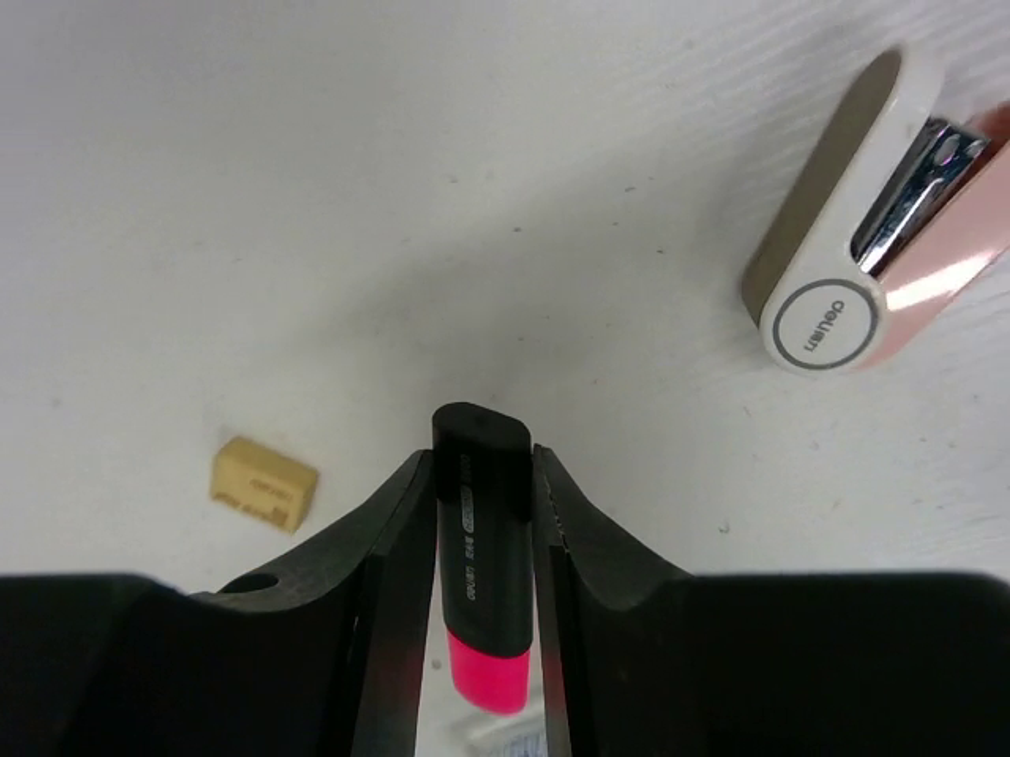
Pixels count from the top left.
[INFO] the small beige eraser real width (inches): 0.9
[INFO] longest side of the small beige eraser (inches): 1.4
